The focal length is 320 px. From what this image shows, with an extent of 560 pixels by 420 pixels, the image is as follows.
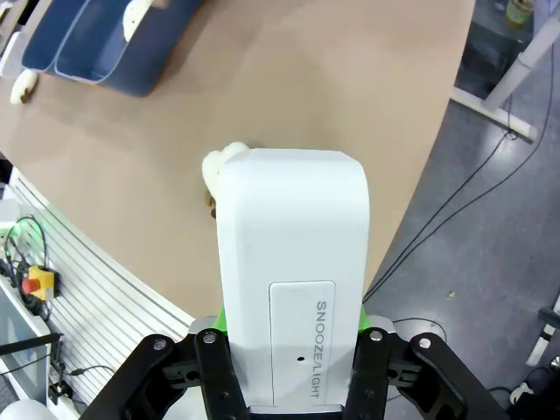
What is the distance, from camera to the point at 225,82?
0.404 metres

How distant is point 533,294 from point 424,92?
3.744 feet

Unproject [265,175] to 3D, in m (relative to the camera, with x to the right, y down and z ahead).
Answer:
(-0.004, -0.012, 0.090)

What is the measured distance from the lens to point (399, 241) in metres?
1.139

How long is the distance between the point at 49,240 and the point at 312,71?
81.1 cm

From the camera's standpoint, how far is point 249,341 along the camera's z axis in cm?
9.8

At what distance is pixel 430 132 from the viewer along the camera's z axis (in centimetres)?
32.7

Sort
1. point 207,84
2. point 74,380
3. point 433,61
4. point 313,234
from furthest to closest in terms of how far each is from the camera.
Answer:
point 74,380, point 207,84, point 433,61, point 313,234

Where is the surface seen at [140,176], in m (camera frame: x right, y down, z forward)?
(-0.209, -0.059, 0.438)

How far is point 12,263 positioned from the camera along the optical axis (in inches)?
29.69

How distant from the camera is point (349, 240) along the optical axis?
3.54 inches

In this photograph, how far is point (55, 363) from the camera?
64.9 cm

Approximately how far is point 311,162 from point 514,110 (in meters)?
1.381

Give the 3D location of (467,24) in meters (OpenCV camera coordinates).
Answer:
(0.246, -0.252, 0.312)

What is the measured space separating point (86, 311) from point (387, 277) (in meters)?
1.012

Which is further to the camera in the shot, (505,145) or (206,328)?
(505,145)

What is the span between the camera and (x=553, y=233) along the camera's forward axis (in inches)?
36.80

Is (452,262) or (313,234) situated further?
(452,262)

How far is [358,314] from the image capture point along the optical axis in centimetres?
9.6

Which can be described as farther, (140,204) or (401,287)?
(401,287)

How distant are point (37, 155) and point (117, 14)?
0.342 meters

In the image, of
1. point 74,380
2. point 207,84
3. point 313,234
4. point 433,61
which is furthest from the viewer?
point 74,380

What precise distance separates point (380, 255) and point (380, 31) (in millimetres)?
282
